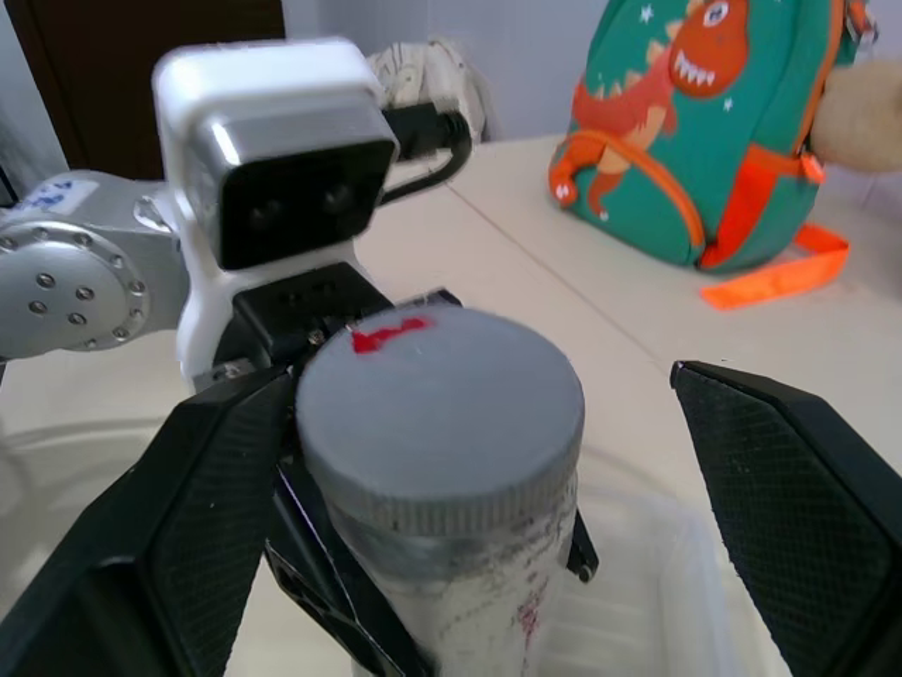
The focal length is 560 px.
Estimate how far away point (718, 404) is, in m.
0.088
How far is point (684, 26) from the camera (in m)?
0.462
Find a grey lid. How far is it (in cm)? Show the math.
Pixel: (446, 430)
Edges: (298, 421), (582, 421)
Size in the image = 582 − 298 = 284 px
Real size ≈ 4.6 cm
Distance from the camera = focal length × real size / size in the image = 560 × 4.6 / 284 = 9.1 cm
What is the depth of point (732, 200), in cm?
43.6
